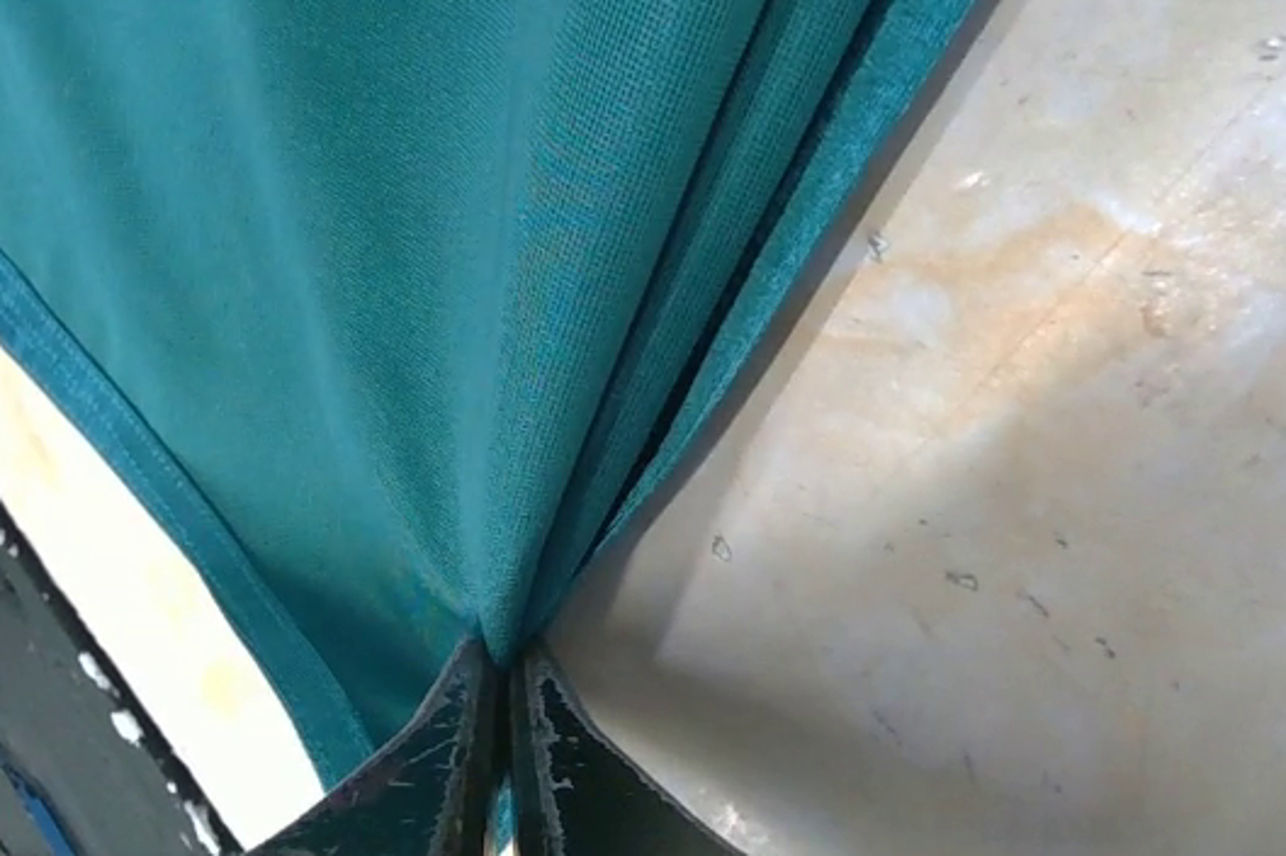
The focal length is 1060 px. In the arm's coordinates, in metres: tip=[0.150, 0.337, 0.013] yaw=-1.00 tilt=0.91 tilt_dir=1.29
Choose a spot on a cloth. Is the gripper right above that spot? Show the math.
Cloth: at (368, 195)
Going straight down, the gripper lands at: (525, 651)
Error right in the image ≈ -0.027 m
Error up in the image ≈ 0.064 m
Image right, in the arm's axes = (cos(yaw), sin(yaw)) = (cos(-1.00), sin(-1.00)) = (0.540, -0.841)
Image up, in the arm's axes = (-sin(yaw), cos(yaw)) = (0.841, 0.540)
Move = error right × image right + error up × image up = -0.027 × (0.540, -0.841) + 0.064 × (0.841, 0.540) = (0.039, 0.057) m
Goal = tip + move = (0.150, 0.337) + (0.039, 0.057) = (0.189, 0.394) m
Distance to move = √(0.039² + 0.057²) = 0.069 m
Lined up (within 0.02 m)? 0.069 ≥ 0.02, so no
